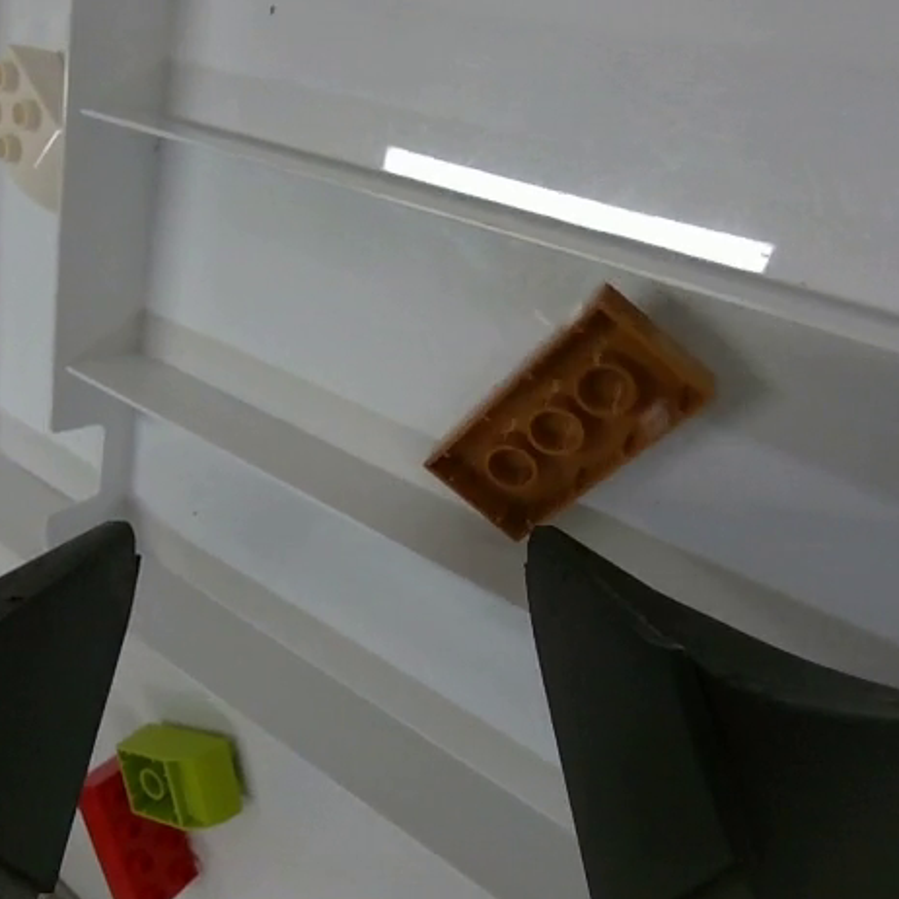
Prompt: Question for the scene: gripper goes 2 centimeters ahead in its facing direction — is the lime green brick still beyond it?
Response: no

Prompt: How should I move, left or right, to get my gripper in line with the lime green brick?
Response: left

